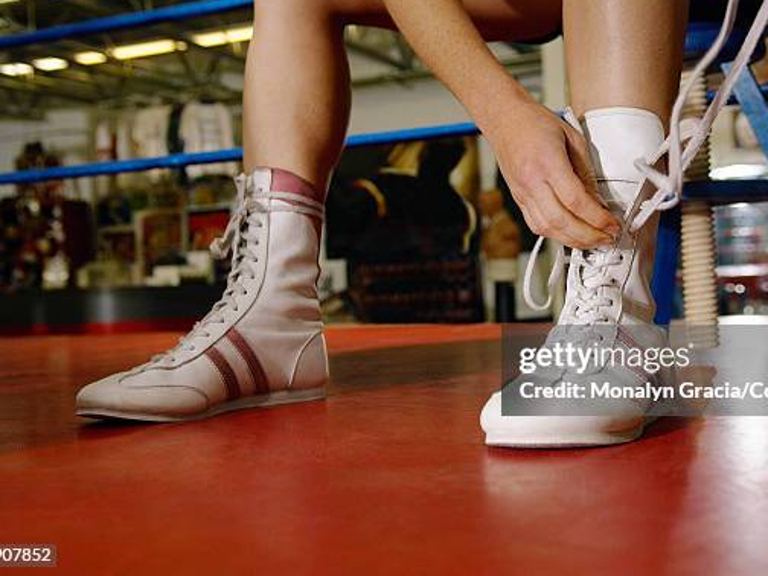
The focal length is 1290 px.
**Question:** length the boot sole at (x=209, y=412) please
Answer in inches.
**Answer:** Around 9.9 inches, longest side.

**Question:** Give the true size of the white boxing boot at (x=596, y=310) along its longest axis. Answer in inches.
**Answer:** close to 11.3 inches

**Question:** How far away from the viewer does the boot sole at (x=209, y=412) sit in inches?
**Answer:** That's 49.0 inches.

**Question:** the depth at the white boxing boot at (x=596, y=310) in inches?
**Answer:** I'd say 42.6 inches.

